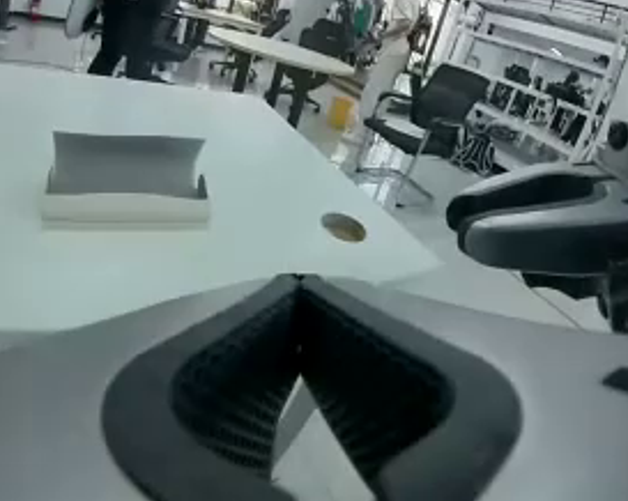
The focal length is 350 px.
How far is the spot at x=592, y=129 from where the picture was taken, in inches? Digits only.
118.2

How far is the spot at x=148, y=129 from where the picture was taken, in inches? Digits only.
18.7

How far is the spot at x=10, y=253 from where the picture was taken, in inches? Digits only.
9.2

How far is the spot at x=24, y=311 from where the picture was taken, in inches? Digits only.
8.2

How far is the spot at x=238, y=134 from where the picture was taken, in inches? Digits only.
22.4

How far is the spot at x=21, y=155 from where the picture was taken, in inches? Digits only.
12.6

